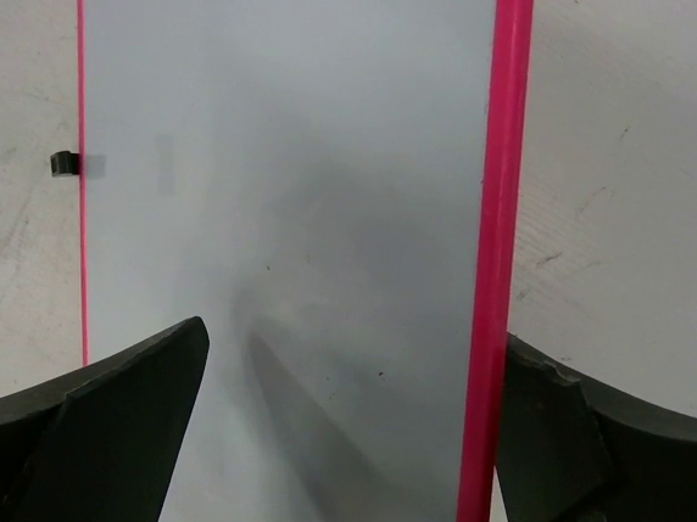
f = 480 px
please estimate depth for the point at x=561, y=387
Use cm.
8.9 cm.

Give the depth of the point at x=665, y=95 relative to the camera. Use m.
0.254 m.

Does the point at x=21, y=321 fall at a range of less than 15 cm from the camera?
No.

